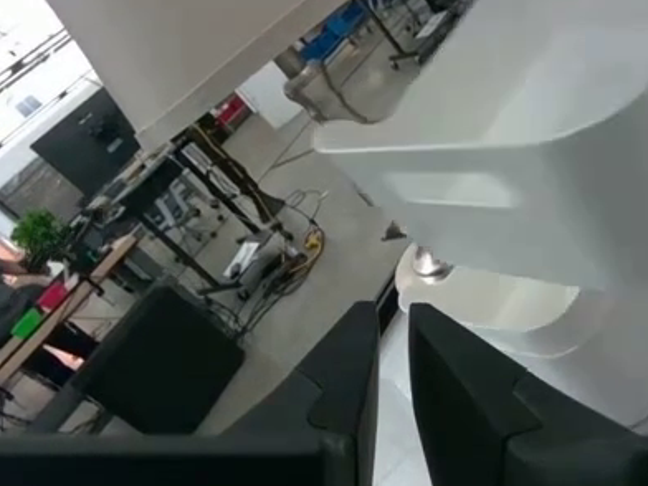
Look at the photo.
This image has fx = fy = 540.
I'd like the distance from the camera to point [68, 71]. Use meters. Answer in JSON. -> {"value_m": 4.581}
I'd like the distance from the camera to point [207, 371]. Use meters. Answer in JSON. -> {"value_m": 2.914}
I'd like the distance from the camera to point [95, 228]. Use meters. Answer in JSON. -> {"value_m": 3.198}
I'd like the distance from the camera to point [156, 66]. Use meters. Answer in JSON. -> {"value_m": 0.307}
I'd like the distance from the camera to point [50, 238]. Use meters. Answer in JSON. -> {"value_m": 3.159}
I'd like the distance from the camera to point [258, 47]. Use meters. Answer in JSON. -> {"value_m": 0.302}
